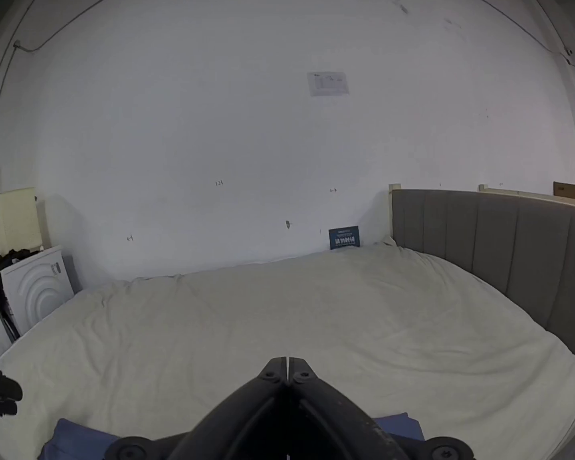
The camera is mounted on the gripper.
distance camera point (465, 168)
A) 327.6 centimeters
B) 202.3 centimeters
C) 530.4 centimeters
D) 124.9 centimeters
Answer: D)
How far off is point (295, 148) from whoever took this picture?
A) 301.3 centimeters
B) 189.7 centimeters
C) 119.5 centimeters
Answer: C)
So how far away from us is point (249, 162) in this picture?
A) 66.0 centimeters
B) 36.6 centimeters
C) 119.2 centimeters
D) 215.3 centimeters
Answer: C)
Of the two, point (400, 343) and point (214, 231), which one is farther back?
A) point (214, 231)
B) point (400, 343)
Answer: A)
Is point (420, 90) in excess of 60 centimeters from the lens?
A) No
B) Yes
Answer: B)
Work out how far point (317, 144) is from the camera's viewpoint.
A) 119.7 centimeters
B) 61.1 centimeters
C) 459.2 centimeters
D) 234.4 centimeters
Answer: A)
